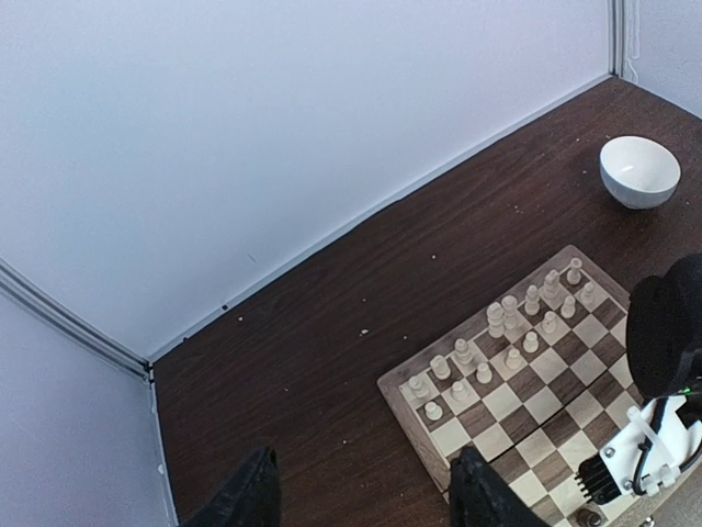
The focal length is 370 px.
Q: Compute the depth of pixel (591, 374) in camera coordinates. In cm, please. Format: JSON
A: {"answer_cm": 31.1}
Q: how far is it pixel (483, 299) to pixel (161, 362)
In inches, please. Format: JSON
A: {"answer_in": 21.0}
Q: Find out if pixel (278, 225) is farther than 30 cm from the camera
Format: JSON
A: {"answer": true}
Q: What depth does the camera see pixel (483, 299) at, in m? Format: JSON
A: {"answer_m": 0.435}
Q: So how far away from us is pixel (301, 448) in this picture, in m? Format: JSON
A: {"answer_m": 0.404}
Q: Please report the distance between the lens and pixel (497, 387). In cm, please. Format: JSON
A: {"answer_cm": 34.4}
